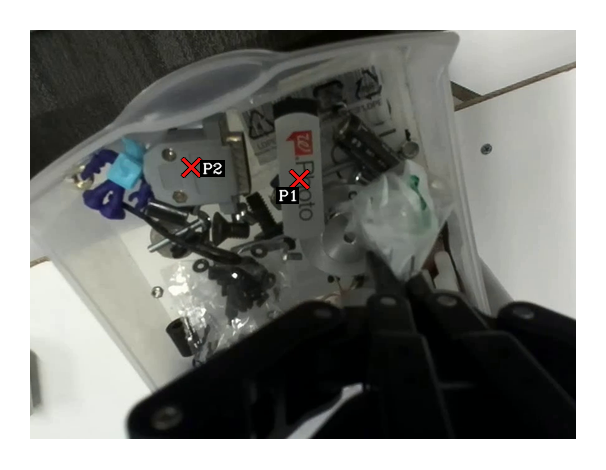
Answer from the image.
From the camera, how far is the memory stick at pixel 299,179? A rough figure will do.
17 centimetres
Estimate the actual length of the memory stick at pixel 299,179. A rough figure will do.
5 centimetres
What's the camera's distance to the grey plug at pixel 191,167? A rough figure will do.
18 centimetres
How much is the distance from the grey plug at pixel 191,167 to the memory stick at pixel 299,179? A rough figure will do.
4 centimetres
